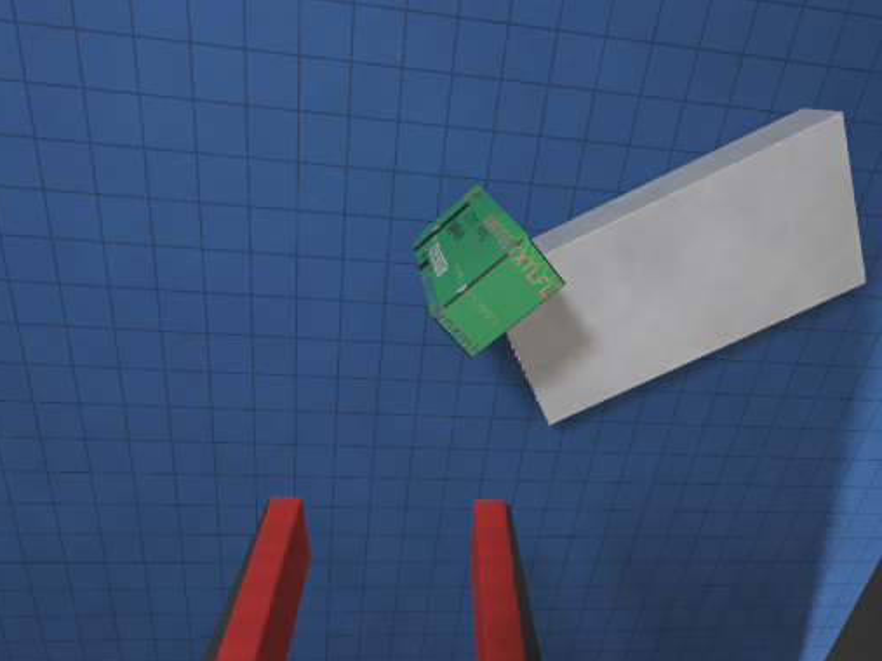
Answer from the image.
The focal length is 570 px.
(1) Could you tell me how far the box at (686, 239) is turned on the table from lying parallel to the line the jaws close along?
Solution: 26°.
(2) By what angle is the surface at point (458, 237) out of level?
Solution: 90°.
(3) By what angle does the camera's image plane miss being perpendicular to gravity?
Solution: 25°.
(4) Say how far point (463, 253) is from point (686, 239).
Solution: 5 inches.
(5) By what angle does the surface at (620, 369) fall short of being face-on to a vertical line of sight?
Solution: 0°.
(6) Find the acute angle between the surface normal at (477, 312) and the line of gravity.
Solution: 0°.
